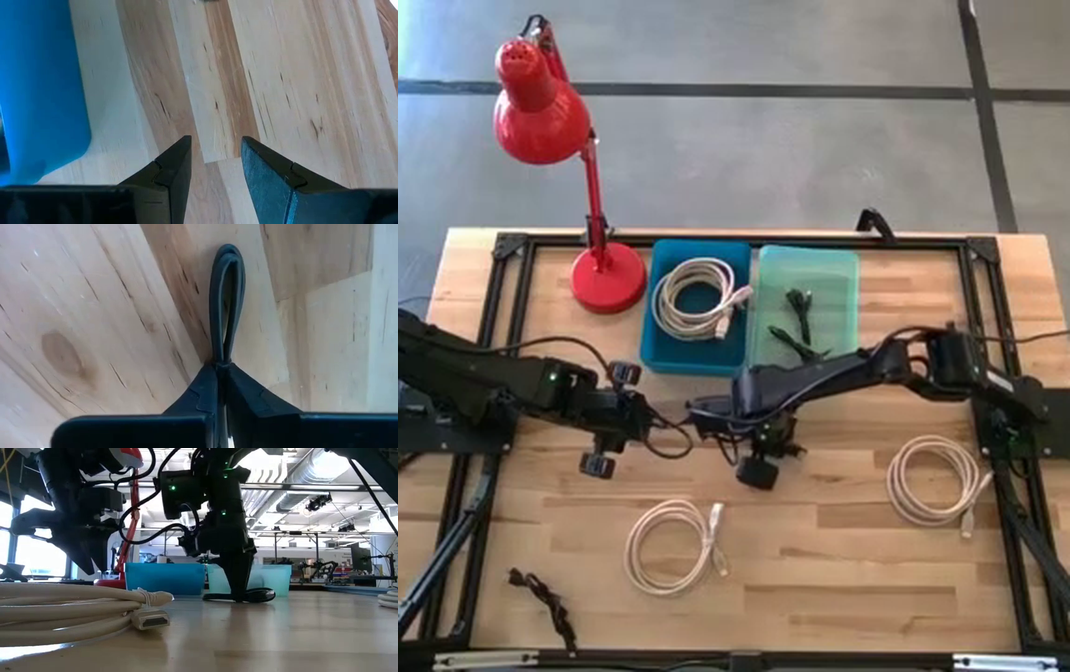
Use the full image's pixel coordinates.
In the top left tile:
How should I move — left/right, up/down — so the gripper aims at the blue bin @ (37, 93)?
left by 11.4 centimetres, up by 2.4 centimetres
How far ahead, along the approach direction, is the blue bin @ (37, 93) from the gripper fingers?
around 2.7 centimetres
